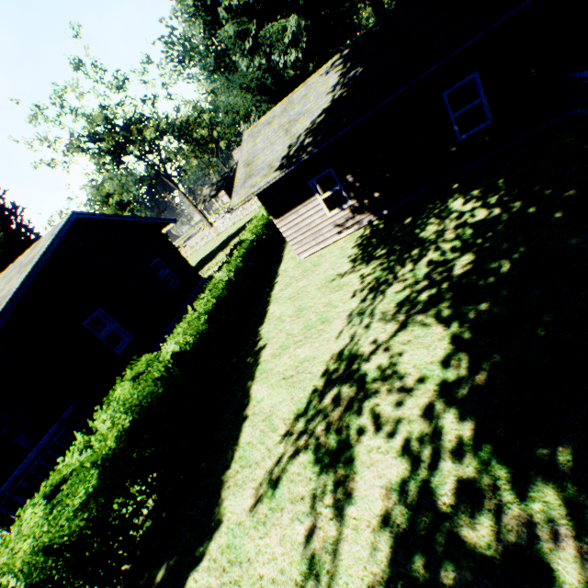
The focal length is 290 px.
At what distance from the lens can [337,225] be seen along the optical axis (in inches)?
475

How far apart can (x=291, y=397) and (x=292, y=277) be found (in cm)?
637

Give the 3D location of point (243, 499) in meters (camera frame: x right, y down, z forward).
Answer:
(-0.88, 3.60, 5.16)

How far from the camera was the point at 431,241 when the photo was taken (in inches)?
320

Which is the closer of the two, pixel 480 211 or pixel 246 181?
pixel 480 211

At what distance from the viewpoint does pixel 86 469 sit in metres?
4.95

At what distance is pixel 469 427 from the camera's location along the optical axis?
3955 mm

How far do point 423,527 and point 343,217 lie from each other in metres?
10.2

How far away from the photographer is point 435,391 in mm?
4633

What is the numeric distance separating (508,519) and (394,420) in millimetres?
1755

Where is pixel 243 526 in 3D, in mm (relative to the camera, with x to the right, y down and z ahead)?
(-826, 3772, 4762)

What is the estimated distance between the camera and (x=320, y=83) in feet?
41.0

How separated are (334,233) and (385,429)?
8.94 meters

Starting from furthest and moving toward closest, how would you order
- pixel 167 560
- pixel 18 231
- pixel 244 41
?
pixel 18 231, pixel 244 41, pixel 167 560

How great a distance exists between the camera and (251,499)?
200 inches

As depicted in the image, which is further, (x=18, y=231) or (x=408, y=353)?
(x=18, y=231)

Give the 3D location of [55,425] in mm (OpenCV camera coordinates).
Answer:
(-6275, 3470, 7738)

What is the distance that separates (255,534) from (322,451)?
5.13 ft

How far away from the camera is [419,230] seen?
9.02m

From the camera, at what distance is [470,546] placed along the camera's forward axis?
3.08 m

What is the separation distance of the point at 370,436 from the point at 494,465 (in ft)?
5.52

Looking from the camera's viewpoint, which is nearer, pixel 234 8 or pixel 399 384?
pixel 399 384

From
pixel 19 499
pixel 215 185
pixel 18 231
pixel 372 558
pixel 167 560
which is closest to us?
pixel 372 558
